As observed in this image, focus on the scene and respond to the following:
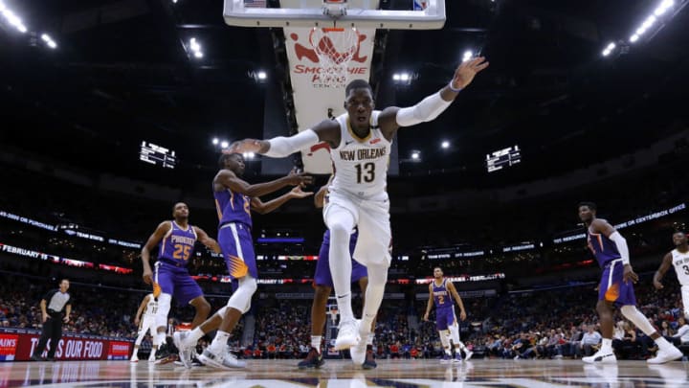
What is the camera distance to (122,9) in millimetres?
13891

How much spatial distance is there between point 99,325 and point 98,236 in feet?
20.1

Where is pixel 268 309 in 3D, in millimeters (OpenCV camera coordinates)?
(-5185, 7892, 31891)

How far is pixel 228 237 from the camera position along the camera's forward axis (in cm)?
458

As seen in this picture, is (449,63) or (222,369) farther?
(449,63)

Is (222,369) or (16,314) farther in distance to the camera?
(16,314)

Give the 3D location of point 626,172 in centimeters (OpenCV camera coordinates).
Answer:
(1479, -110, 2455)

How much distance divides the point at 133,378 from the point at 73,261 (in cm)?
2813

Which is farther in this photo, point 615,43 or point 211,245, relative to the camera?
point 615,43

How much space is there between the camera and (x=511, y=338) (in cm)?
1892

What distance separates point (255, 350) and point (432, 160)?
45.8 feet

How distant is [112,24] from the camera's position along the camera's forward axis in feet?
47.2

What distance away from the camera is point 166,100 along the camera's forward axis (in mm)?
20547

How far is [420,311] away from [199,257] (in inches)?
611

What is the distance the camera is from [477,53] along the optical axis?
15570 mm

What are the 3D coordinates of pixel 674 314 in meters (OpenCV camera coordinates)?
(10.61, 3.88, 15.05)

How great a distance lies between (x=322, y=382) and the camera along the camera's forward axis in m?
2.35

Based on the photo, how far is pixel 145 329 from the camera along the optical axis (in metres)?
10.8

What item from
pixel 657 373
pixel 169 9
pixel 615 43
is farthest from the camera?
pixel 615 43

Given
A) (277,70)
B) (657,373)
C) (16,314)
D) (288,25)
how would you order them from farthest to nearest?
(16,314) > (277,70) > (288,25) > (657,373)

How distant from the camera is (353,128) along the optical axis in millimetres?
3711

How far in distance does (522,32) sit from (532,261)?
1926 centimetres

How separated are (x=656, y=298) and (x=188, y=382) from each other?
25131 millimetres
